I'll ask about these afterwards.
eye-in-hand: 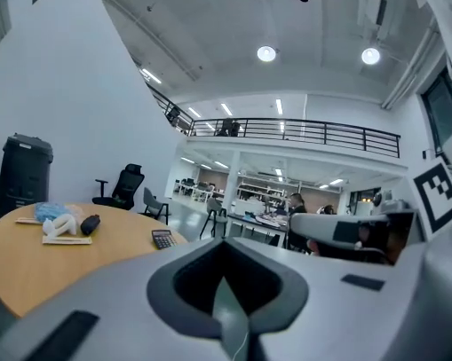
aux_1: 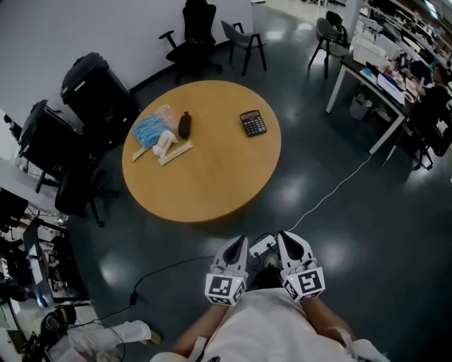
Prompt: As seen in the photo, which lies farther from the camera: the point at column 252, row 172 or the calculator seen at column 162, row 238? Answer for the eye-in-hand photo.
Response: The point at column 252, row 172 sits farther back.

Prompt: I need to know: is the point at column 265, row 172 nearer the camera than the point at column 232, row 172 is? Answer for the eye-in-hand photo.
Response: No

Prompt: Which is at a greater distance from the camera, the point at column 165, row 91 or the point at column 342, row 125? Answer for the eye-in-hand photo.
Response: The point at column 165, row 91 lies farther out.

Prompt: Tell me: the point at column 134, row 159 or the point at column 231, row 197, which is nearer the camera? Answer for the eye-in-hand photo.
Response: The point at column 134, row 159 is the nearer one.

